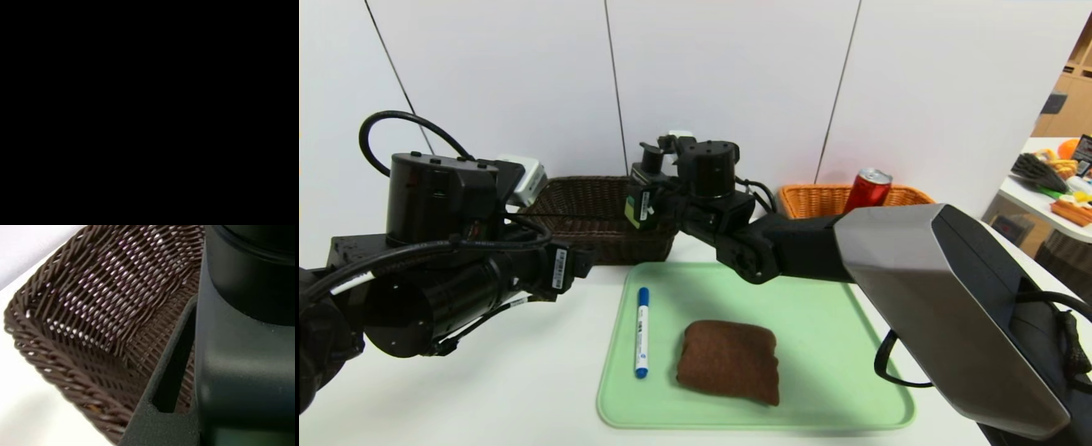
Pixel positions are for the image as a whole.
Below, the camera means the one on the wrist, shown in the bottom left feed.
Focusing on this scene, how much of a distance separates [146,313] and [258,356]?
0.939ft

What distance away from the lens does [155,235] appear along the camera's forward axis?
0.33 m

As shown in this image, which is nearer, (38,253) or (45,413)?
(45,413)

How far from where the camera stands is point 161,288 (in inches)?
13.76

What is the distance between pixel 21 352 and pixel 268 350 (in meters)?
0.22

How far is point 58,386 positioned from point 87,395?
0.02 metres

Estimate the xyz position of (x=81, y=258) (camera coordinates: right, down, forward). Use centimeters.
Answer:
(-5.1, -6.3, 30.9)

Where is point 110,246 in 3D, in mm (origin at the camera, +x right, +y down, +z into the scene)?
(-29, -75, 317)

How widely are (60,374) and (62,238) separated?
37.6 cm

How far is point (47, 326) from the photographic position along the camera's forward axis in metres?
0.29

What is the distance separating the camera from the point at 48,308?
0.980ft

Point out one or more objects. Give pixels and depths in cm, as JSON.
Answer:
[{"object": "bottle", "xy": [287, 359], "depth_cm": 6.1}]

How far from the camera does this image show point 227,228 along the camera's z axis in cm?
5.5

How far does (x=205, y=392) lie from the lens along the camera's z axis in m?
0.07

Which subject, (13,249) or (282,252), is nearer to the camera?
(282,252)

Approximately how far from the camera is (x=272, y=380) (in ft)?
0.20

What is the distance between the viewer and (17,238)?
52.1 cm

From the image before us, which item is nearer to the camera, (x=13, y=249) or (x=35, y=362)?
(x=35, y=362)
